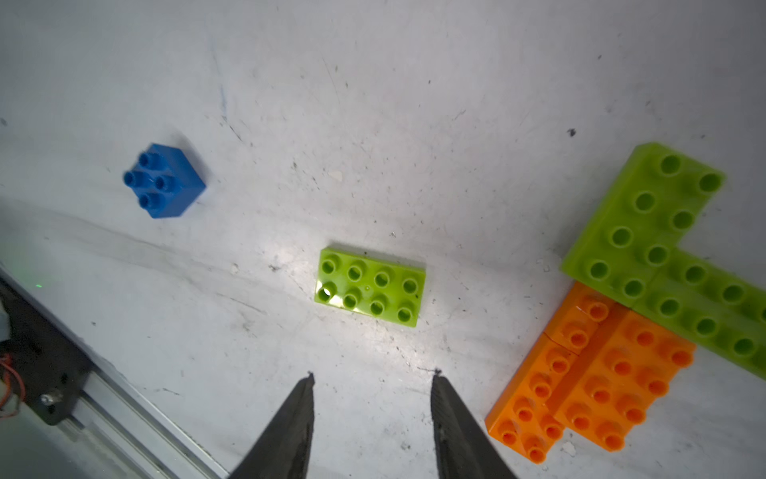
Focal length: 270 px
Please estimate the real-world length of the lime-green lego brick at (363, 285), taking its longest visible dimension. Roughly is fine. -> 61 millimeters
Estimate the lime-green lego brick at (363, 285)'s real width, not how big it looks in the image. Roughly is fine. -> 31 millimeters
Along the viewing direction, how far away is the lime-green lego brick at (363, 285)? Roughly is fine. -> 155 millimeters
